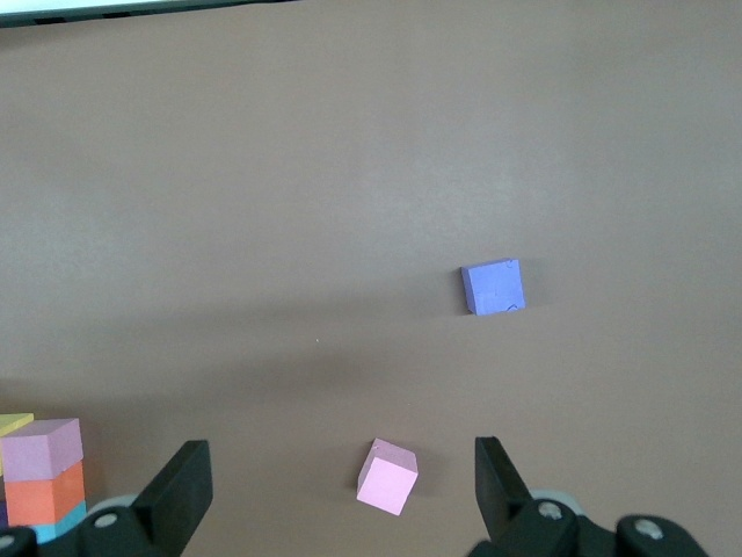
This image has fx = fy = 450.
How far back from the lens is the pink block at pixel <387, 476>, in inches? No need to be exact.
22 in
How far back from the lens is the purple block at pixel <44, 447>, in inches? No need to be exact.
23 in
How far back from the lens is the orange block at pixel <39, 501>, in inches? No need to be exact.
23 in
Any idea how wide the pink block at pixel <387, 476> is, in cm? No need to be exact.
7 cm
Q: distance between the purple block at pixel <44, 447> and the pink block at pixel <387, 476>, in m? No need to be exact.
0.44 m
